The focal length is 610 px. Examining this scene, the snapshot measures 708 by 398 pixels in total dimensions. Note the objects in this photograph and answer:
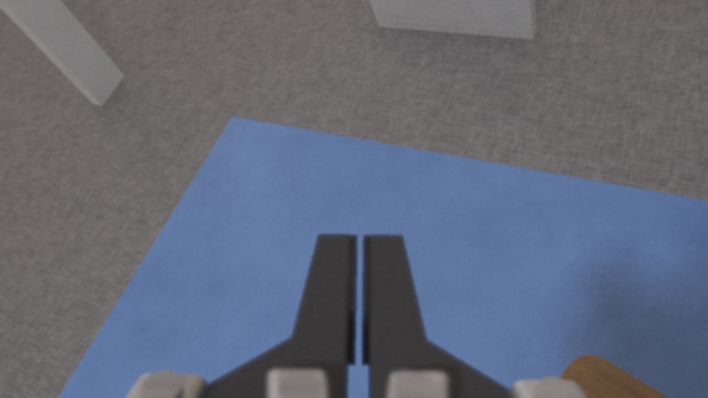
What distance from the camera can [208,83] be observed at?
2.099 meters

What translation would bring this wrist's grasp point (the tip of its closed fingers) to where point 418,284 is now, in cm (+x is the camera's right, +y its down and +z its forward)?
(4.3, 4.8, 31.5)

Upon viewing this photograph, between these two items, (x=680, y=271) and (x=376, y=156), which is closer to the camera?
(x=680, y=271)

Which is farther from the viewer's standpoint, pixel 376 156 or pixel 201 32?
pixel 201 32

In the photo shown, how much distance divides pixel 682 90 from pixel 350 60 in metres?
0.955

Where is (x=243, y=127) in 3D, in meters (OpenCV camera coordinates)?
(-0.099, -0.064, 0.545)

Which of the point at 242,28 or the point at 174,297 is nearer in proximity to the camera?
the point at 174,297

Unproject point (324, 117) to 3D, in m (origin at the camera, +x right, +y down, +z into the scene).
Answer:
(-0.089, -0.247, 1.851)

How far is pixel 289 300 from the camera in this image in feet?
1.431

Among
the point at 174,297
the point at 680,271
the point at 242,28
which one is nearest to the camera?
the point at 680,271

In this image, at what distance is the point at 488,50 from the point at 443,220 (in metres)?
1.483

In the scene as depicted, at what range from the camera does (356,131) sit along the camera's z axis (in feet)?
5.854

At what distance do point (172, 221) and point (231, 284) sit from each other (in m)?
0.092

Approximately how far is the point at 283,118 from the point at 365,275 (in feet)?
6.053

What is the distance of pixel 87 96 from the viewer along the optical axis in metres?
2.182

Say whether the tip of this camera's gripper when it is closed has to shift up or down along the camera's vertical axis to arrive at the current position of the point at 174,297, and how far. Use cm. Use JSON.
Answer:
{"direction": "down", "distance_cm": 6.6}

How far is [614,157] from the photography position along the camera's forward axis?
1.493 m

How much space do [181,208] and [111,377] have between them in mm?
145

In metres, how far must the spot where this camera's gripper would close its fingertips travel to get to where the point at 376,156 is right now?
0.388

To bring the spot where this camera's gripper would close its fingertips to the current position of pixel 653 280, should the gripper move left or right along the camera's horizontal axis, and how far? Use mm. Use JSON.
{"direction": "right", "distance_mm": 181}

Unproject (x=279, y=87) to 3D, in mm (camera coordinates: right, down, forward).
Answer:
(-243, -362, 1982)

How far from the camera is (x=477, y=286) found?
400 mm

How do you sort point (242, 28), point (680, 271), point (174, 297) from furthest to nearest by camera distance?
point (242, 28) > point (174, 297) > point (680, 271)

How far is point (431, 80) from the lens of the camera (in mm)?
1806

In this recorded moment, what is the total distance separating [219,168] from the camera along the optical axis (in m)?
0.527

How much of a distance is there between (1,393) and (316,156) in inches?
62.05

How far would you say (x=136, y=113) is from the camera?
2.125 m
